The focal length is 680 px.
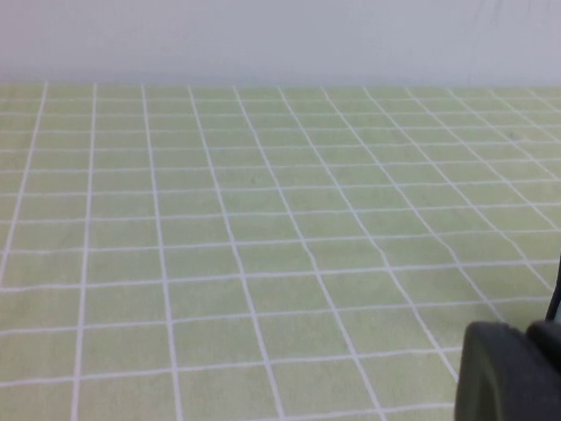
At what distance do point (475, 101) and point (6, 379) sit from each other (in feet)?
1.891

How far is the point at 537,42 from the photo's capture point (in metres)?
0.791

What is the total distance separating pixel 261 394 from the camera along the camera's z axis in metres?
0.340

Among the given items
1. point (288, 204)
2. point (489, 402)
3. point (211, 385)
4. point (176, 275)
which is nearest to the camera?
point (489, 402)

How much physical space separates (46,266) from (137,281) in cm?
5.8

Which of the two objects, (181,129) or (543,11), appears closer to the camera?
(181,129)

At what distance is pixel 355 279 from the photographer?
1.423 ft

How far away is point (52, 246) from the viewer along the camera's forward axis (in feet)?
1.446

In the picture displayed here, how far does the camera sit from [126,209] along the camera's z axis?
0.489 metres

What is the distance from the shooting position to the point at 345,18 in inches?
28.84

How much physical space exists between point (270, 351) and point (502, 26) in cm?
54.8

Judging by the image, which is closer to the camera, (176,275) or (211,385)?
(211,385)

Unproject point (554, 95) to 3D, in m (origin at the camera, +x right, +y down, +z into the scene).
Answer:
(0.307, -0.129, 0.793)

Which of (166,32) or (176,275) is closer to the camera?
(176,275)

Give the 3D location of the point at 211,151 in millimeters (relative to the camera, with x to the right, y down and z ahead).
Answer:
(-60, -50, 588)

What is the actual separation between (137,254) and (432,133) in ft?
1.114

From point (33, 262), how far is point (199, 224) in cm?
11.4

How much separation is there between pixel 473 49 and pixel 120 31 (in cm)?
38.4

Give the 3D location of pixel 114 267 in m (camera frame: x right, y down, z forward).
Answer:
(-0.104, 0.036, 0.424)

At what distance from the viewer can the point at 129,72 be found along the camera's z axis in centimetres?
71.5

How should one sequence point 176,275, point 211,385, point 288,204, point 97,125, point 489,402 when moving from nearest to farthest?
point 489,402 → point 211,385 → point 176,275 → point 288,204 → point 97,125

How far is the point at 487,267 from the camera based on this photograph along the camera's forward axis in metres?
0.455

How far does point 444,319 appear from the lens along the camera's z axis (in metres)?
0.403
